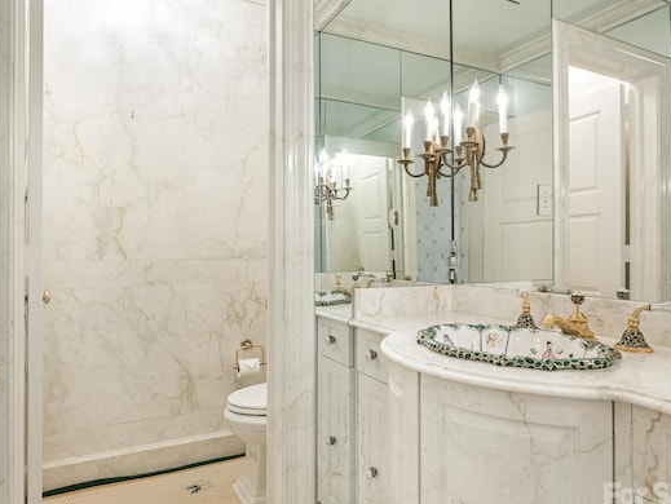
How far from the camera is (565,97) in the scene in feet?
5.86

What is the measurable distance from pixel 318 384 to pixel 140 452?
135 centimetres

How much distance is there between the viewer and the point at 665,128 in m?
1.48

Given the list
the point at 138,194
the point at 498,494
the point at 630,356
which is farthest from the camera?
the point at 138,194

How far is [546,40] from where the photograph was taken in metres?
1.89

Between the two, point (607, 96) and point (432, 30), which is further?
point (432, 30)

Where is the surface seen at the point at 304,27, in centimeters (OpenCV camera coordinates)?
(-11, -81, 172)

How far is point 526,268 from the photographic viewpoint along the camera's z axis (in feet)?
6.38

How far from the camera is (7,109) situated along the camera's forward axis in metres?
1.21

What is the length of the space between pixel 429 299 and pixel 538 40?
1.14m

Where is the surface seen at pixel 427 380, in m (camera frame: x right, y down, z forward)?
(0.24, 0.34, 1.28)

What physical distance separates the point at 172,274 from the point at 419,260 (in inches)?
54.3

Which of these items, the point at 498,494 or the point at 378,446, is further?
the point at 378,446

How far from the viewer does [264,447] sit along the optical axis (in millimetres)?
2252

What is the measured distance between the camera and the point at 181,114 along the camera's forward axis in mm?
2650

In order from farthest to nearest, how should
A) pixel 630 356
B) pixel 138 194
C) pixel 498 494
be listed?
pixel 138 194, pixel 630 356, pixel 498 494

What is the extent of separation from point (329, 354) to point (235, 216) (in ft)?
4.20

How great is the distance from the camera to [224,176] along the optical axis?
2.77m

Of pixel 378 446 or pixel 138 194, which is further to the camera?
pixel 138 194

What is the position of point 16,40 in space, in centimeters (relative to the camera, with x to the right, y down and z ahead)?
(-84, -56, 124)

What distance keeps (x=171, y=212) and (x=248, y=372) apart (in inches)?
39.0

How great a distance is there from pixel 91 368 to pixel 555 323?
2.20m

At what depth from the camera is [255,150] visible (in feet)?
9.38
